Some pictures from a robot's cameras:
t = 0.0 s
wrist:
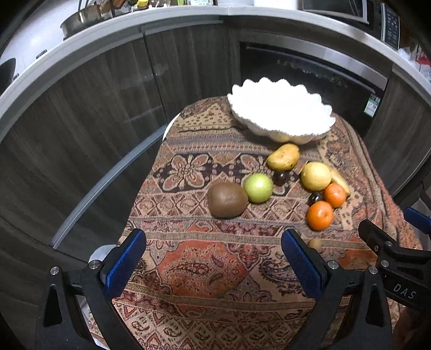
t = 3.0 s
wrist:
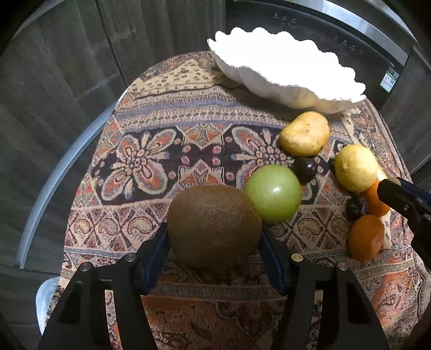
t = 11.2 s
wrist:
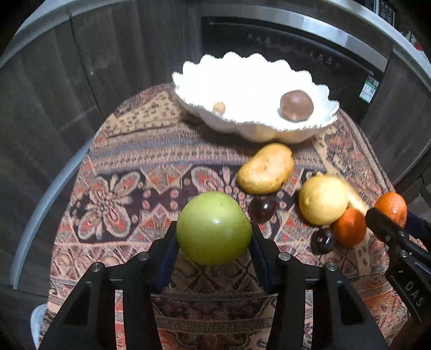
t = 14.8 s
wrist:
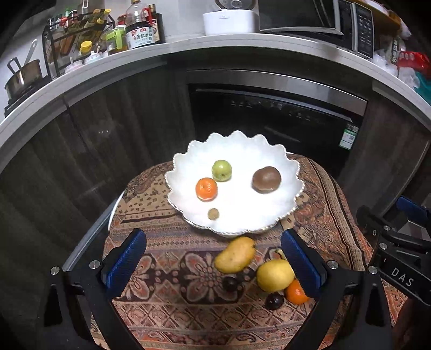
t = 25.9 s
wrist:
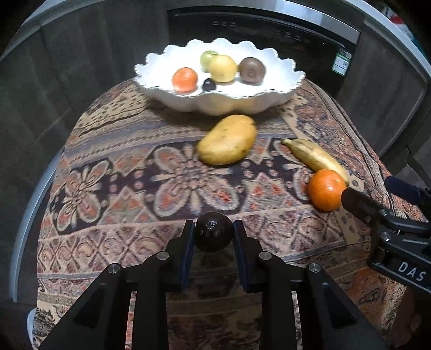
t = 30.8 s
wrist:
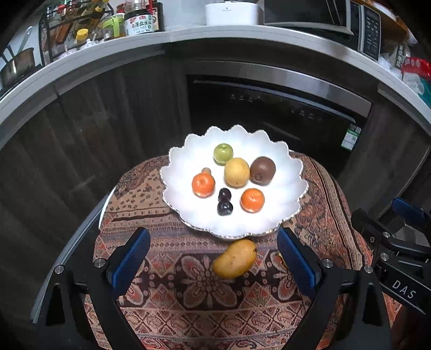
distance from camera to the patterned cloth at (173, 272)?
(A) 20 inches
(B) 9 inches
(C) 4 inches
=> (B) 9 inches
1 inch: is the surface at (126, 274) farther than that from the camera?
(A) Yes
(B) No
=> (A) Yes
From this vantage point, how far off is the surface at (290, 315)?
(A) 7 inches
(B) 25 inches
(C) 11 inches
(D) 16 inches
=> (A) 7 inches
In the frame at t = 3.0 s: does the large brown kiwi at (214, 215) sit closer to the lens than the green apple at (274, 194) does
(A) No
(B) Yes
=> (B) Yes
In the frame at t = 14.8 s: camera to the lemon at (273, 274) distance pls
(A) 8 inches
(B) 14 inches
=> (A) 8 inches
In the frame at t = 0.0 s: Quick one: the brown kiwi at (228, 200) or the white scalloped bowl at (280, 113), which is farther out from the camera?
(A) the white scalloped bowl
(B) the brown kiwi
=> (A) the white scalloped bowl
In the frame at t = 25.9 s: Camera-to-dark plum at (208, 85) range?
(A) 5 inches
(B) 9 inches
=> (B) 9 inches
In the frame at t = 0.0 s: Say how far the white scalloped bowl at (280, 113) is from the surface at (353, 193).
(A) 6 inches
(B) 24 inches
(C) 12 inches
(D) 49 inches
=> (C) 12 inches
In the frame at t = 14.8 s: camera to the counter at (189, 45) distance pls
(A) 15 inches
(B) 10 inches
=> (A) 15 inches
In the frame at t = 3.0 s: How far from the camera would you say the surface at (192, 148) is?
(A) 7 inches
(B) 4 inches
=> (A) 7 inches
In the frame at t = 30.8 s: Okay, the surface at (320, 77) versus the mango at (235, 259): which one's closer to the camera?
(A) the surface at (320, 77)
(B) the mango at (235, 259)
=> (B) the mango at (235, 259)
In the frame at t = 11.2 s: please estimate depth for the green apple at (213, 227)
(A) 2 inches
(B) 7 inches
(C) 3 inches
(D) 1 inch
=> (C) 3 inches
